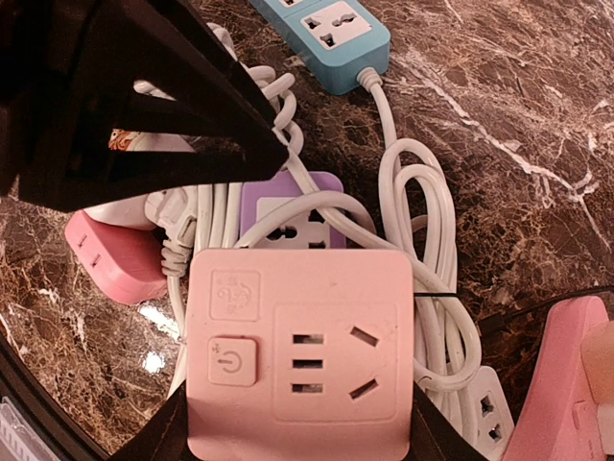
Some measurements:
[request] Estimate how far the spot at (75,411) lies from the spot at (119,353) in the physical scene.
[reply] about 82 millimeters
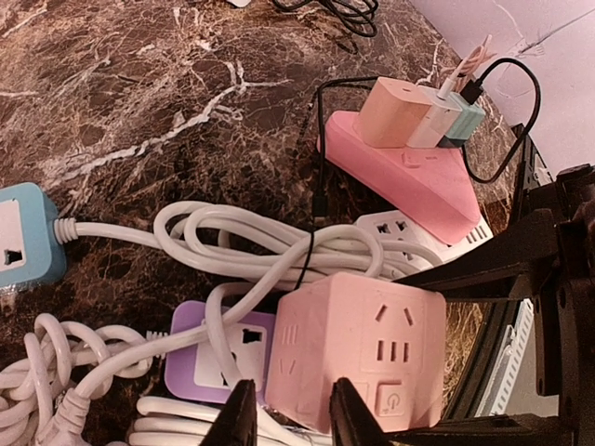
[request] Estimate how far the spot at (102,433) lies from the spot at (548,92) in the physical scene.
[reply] about 752 millimeters
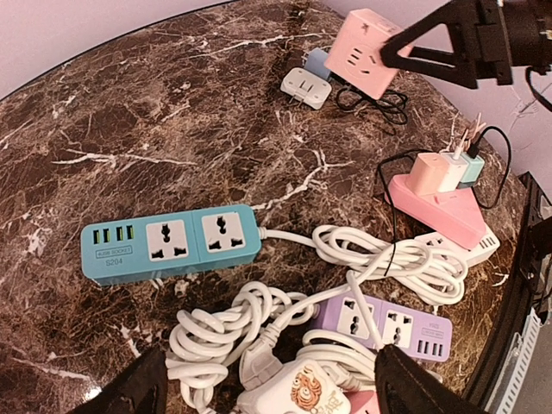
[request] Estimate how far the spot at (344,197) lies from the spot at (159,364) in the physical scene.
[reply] about 290 millimeters
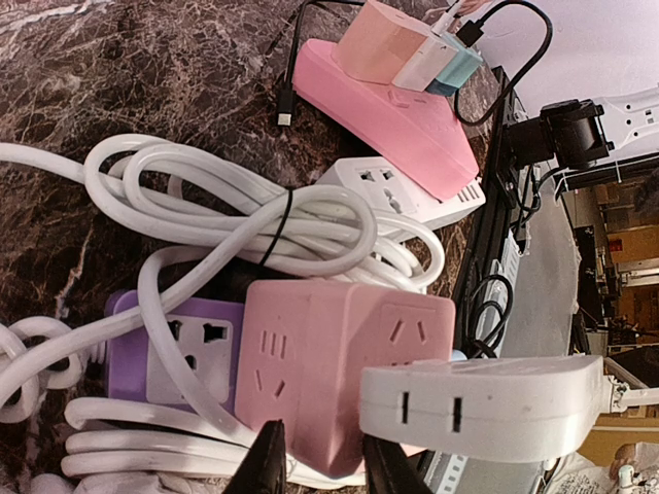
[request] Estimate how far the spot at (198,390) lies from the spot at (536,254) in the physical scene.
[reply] about 540 millimeters
